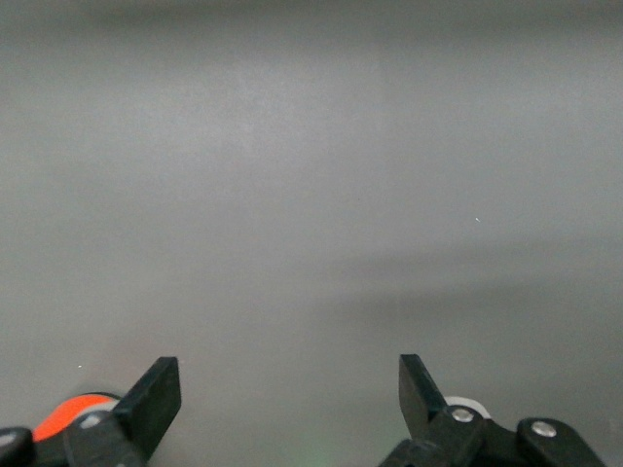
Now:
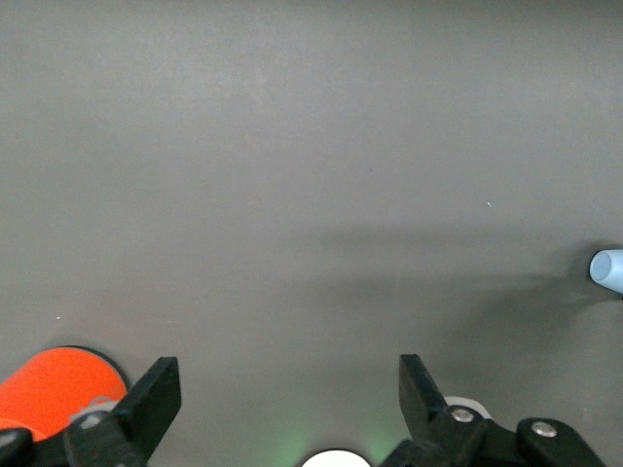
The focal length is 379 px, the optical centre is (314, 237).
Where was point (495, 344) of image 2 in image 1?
[506, 360]
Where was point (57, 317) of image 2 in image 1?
[78, 366]
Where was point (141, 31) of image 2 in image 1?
[138, 98]
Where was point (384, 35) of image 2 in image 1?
[356, 75]
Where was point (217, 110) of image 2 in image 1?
[210, 159]
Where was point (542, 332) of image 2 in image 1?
[553, 344]
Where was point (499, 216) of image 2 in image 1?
[491, 231]
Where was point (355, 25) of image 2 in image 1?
[329, 70]
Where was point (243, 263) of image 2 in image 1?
[247, 299]
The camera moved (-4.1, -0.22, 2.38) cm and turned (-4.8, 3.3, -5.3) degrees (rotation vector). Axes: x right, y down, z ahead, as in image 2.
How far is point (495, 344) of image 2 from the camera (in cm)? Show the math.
Same point in image 1: (506, 360)
Lens distortion: small
Corrected for the turn = (506, 360) rotated by (4.8, -3.3, 5.3) degrees = (465, 338)
Shift in x = 465 - 495 = -30 px
Pixels from centre = 465 - 314 = 151 px
Depth = (focal length · move right - pixels from centre · move ahead) / shift = (379 · (-4.1) - 151 · 2.38) / (-30) = (-1553.9 - 359.38) / (-30) = -1913.28 / (-30) = 63.8 cm
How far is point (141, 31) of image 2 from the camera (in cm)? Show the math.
Same point in image 1: (138, 98)
Lens distortion: small
Corrected for the turn = (138, 98) rotated by (4.8, -3.3, 5.3) degrees = (120, 38)
Shift in x = 120 - 141 = -21 px
Pixels from centre = 120 - 314 = -194 px
Depth = (focal length · move right - pixels from centre · move ahead) / shift = (379 · (-4.1) - (-194) · 2.38) / (-21) = (-1553.9 - (-461.72)) / (-21) = -1092.18 / (-21) = 52.0 cm
